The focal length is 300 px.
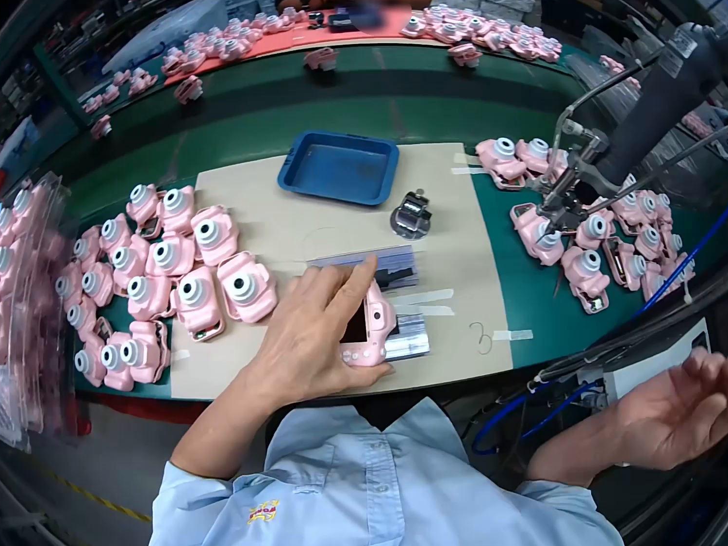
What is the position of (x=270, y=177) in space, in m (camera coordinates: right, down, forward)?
(-0.147, -0.151, 0.436)

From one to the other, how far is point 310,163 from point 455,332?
31.6 centimetres

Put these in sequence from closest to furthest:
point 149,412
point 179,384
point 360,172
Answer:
1. point 179,384
2. point 360,172
3. point 149,412

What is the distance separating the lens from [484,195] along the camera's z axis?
41.4cm

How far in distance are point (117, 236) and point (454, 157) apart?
1.843 ft

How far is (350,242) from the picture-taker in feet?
1.270

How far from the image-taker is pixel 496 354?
1.091ft

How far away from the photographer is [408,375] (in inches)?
12.95

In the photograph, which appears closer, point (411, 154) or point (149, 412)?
point (411, 154)

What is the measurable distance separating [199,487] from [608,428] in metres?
0.378

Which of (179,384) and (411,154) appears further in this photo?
(411,154)

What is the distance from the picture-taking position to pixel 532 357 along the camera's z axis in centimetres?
33.0

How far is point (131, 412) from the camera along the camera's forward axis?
22.65 inches

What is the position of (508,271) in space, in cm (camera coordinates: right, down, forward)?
(19.4, -0.4, 37.0)

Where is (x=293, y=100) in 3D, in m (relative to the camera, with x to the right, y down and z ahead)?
(-0.146, -0.354, 0.526)

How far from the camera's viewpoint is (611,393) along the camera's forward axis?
1.274 ft

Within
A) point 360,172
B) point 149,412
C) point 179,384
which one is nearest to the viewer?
point 179,384

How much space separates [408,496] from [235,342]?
269 mm

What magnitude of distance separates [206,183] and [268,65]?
0.363 metres

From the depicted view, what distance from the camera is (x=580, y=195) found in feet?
0.671

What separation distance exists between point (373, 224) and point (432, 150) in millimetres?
165

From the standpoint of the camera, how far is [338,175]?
414 millimetres
